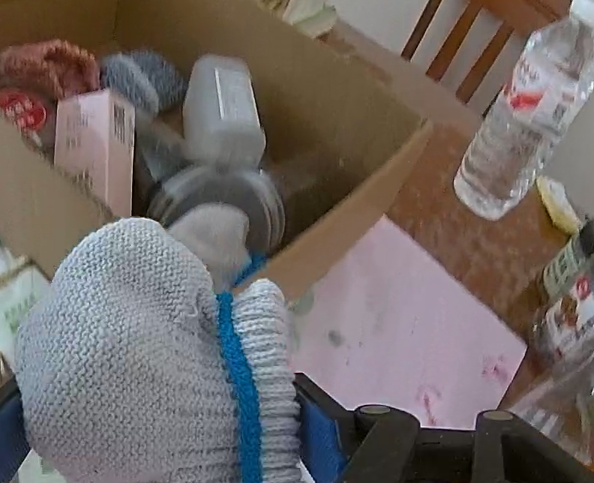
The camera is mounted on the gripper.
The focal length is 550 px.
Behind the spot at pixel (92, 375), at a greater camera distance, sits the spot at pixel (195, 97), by 10.9 in.
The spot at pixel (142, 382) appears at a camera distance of 4.2 in.
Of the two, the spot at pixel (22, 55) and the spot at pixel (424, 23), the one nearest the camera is the spot at pixel (22, 55).
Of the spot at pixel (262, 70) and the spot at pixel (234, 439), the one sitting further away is the spot at pixel (262, 70).
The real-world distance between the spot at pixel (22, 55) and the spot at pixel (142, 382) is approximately 12.2 in.
